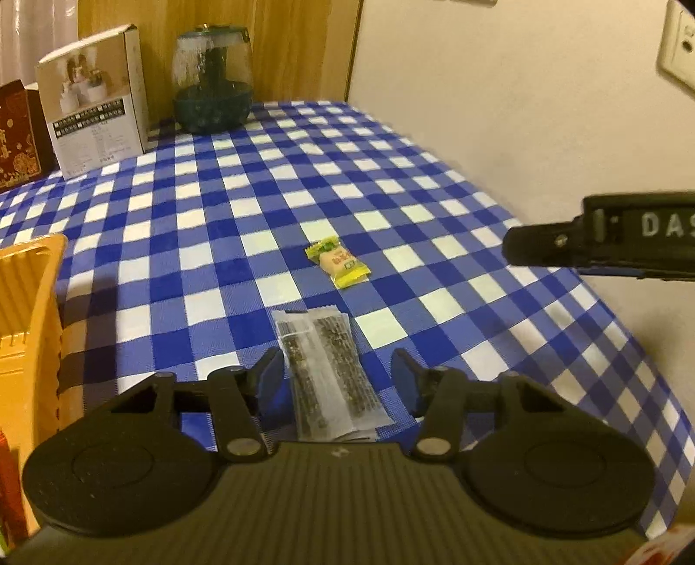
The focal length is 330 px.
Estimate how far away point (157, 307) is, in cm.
20.6
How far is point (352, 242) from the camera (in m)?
0.281
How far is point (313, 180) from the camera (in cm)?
35.1
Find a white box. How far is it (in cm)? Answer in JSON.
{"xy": [94, 98], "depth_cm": 27.6}
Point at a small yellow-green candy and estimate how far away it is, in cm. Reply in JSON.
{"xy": [338, 261], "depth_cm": 24.6}
